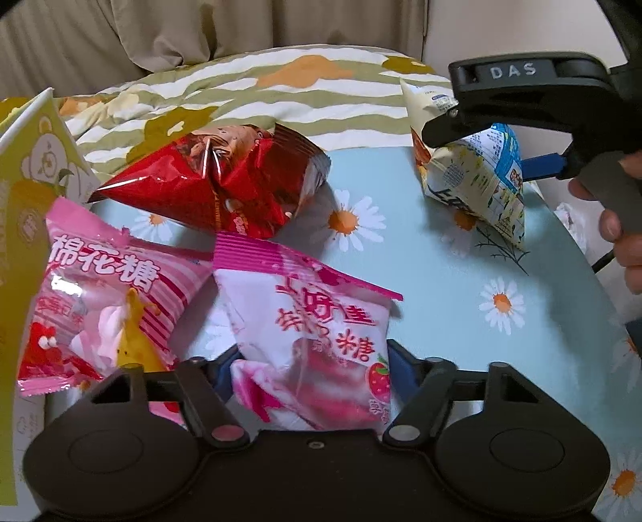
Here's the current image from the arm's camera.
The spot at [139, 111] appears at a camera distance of 68 centimetres.
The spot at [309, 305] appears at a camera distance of 13 centimetres.
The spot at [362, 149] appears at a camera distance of 25 centimetres.
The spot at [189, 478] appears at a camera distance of 4 centimetres.
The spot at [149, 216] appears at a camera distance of 21 centimetres.
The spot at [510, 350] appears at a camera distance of 15 centimetres.
